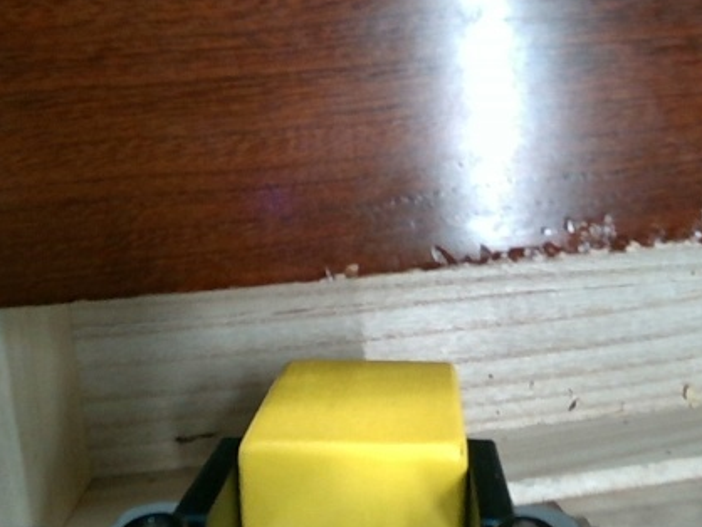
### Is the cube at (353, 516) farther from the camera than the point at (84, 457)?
no

